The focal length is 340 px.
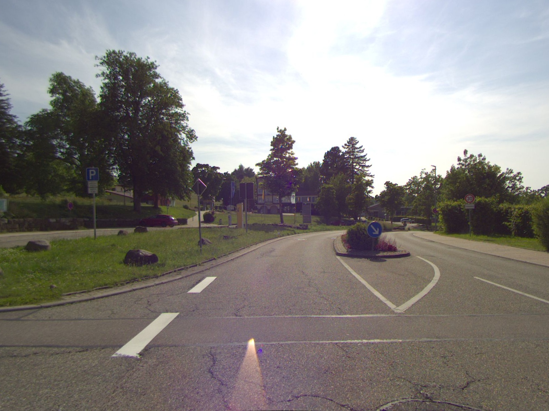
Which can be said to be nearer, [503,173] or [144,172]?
[503,173]

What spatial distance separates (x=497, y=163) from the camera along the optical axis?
35827 millimetres

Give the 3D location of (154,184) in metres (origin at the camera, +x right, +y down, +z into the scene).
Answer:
(-16.92, -2.78, 48.10)

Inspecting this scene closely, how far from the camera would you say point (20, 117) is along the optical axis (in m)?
63.5

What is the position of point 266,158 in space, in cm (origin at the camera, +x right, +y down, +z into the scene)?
(-80, -471, 3514)

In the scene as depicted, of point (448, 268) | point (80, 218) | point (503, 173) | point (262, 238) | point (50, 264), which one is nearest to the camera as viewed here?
point (50, 264)

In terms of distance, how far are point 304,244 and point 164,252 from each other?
758 cm

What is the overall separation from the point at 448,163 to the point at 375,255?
3204cm

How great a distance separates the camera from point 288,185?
3544cm

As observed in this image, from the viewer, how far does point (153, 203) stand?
58.1 meters

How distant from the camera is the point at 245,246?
13944mm

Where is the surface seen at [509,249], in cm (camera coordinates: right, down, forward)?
(1001, 178, 1407)

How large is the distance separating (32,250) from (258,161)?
27.0 m

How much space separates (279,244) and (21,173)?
8431 centimetres

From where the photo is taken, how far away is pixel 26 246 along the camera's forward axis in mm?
9205

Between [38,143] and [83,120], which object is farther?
[38,143]

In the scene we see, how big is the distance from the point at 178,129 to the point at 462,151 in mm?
37261

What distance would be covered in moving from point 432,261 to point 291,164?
2724 cm

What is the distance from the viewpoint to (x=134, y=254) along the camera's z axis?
28.8ft

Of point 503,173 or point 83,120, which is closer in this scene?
point 503,173

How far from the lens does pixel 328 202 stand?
7784 centimetres

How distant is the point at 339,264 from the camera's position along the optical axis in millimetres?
9488

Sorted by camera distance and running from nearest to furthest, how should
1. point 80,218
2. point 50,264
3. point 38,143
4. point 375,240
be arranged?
1. point 50,264
2. point 375,240
3. point 80,218
4. point 38,143
